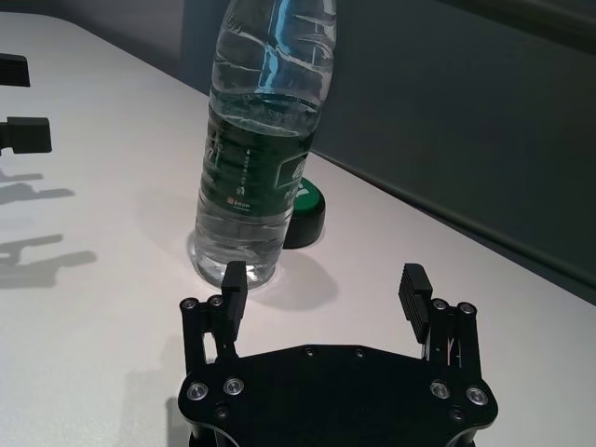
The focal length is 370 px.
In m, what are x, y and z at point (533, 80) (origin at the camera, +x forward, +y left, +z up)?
(0.679, -0.435, 0.275)

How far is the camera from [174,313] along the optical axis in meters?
0.235

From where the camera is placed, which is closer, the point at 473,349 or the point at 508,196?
the point at 473,349

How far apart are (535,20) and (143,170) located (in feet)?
1.877

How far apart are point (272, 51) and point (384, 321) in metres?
0.203

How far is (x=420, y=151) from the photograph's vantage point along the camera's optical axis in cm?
84.3

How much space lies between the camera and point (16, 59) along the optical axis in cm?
23.3

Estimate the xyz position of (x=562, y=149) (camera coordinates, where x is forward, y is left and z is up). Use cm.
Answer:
(70.2, -50.5, 15.1)

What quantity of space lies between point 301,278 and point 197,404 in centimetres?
19.7

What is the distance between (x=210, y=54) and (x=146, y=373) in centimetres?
63.1

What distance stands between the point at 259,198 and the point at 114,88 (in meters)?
0.379

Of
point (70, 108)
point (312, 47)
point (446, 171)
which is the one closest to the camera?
point (312, 47)

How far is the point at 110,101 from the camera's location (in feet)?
1.470

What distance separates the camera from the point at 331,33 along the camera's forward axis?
18.3 centimetres

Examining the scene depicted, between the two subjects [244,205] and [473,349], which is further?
[244,205]

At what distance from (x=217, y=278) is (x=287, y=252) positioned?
7.5 cm

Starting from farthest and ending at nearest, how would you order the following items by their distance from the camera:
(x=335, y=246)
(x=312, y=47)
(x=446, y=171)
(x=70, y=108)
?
1. (x=446, y=171)
2. (x=70, y=108)
3. (x=335, y=246)
4. (x=312, y=47)

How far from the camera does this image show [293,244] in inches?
12.54

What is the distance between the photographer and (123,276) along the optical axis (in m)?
0.247

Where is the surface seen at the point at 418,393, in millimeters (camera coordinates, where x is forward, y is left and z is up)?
(102, -33, -46)

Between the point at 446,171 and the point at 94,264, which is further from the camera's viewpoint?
the point at 446,171

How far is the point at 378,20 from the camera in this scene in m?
0.775

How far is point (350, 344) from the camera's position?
252mm
